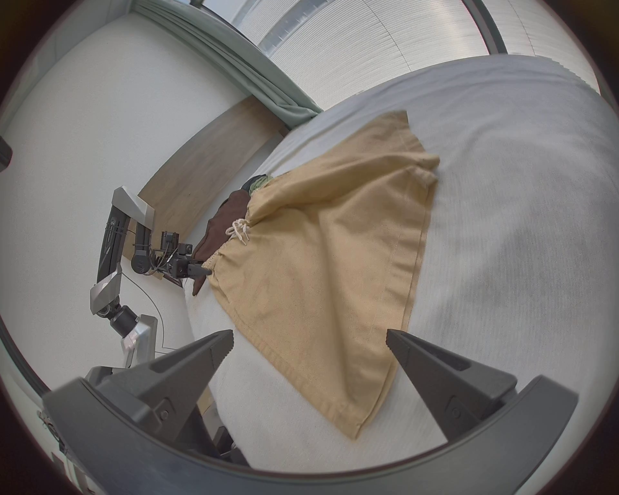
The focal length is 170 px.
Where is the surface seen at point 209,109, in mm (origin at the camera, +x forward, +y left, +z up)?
(863, 706, 988)

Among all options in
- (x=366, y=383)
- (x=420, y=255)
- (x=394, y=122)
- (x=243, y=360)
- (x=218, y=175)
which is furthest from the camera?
(x=218, y=175)

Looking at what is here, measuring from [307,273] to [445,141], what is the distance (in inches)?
10.18

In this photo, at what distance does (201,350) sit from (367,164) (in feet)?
0.722

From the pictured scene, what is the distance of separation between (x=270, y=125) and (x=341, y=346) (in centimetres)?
152.0

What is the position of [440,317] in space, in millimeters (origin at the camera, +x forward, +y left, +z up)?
(91, -90, -47)

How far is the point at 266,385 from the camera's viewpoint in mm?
144

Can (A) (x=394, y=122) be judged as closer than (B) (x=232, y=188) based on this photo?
Yes

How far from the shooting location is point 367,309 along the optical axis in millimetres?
117

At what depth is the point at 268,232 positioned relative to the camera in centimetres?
33.8

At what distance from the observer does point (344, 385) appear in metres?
0.103

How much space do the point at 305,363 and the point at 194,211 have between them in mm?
1046

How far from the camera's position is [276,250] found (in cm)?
27.8

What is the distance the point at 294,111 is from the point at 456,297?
142.7 centimetres

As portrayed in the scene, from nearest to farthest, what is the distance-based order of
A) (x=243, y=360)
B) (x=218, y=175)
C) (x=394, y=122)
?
(x=243, y=360) < (x=394, y=122) < (x=218, y=175)

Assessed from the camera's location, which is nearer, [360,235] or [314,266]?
[360,235]

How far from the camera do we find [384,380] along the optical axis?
8.4 centimetres

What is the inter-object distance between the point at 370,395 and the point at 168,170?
123.5 centimetres

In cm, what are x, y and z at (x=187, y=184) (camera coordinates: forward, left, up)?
(82.9, 72.7, 38.2)

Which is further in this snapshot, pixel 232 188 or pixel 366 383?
pixel 232 188

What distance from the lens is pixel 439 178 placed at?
147 millimetres

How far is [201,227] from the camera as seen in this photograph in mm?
903

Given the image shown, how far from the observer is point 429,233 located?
129mm
